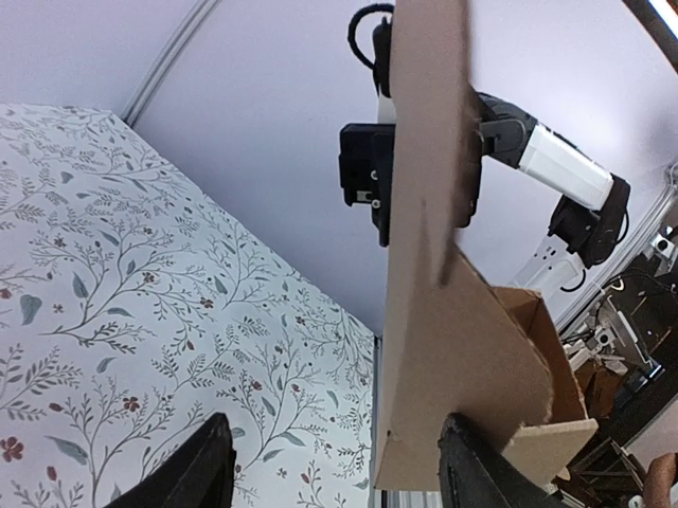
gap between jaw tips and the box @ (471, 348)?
roughly 45 millimeters

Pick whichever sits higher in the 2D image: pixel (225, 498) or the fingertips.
the fingertips

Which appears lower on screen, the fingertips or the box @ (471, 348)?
the fingertips

